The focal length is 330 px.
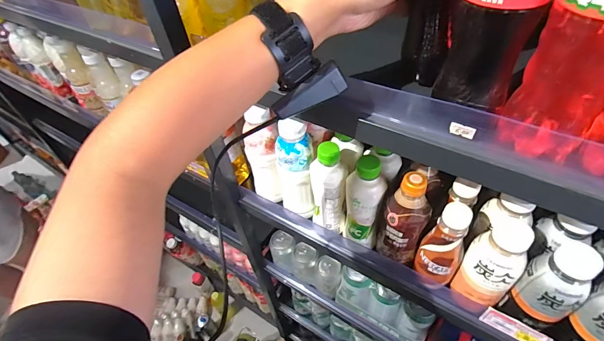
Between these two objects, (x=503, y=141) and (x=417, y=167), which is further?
(x=417, y=167)

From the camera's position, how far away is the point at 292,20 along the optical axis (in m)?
0.264

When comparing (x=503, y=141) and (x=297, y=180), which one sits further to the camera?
(x=297, y=180)

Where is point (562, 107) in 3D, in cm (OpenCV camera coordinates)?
(20.3, -4.9, 26.2)

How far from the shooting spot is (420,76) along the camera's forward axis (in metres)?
0.366

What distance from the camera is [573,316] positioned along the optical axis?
410 millimetres

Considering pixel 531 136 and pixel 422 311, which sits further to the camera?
pixel 422 311

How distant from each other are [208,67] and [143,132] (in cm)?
7.0

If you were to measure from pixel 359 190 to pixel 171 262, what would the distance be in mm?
1436

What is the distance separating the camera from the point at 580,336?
1.333ft

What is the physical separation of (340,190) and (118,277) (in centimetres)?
34.9

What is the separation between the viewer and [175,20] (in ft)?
1.325

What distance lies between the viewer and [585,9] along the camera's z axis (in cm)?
20.7

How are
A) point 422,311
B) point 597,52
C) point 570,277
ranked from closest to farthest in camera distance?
1. point 597,52
2. point 570,277
3. point 422,311

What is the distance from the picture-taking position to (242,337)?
1.176 meters

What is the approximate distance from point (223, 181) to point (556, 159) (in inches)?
19.78

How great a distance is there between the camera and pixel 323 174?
1.599ft

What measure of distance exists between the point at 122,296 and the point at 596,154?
0.363 m

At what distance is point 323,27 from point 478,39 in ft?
0.409

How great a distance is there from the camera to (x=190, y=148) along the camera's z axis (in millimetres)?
267

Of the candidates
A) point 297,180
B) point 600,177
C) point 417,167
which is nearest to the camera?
point 600,177

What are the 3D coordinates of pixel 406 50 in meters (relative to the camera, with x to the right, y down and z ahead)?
(0.113, -0.131, 0.364)

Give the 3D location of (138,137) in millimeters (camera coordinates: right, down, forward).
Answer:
(-118, -24, 237)
